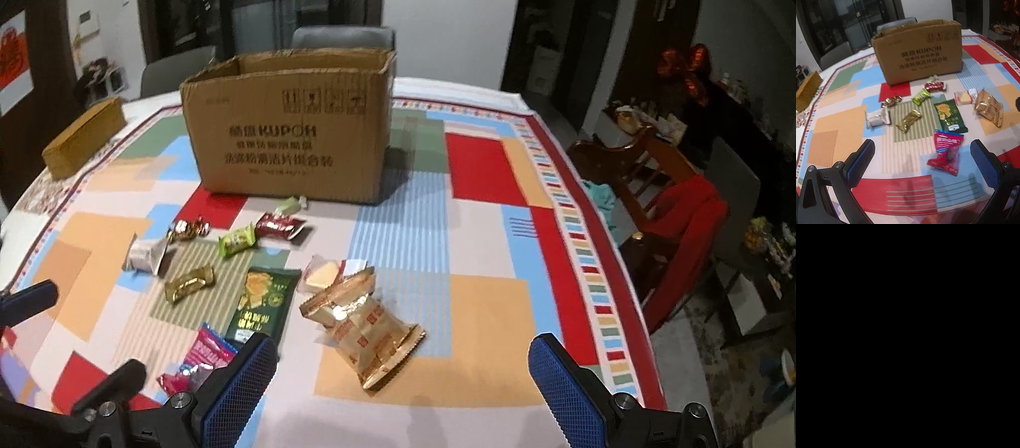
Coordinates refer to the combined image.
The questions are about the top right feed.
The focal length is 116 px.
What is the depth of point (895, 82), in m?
0.335
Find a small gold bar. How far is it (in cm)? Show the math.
Location: (908, 120)
Endpoints: (900, 130), (918, 111)
Span in the image = √((918 − 900)² + (130 − 111)²) = 26 px
Real span ≈ 5.9 cm
Depth = focal length × real span ÷ span in the image = 116 × 5.9 ÷ 26 = 26.3 cm
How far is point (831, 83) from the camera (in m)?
0.484
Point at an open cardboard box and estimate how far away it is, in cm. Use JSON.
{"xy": [920, 54], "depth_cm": 27.8}
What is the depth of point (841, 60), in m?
0.722
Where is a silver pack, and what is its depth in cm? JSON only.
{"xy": [878, 118], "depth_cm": 25.0}
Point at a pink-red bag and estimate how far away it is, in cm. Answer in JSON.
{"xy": [946, 152], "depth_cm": 17.8}
